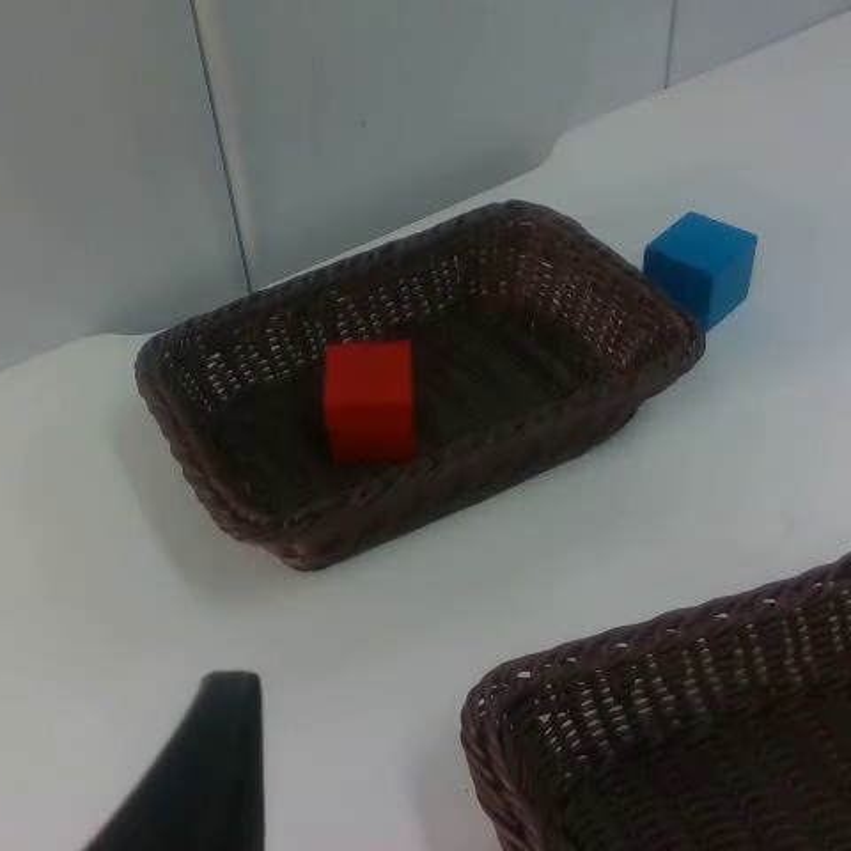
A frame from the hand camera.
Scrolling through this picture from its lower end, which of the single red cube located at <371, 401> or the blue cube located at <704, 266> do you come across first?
the single red cube
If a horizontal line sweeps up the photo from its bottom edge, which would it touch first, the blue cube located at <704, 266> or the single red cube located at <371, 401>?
the single red cube
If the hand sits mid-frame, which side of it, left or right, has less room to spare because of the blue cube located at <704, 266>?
right
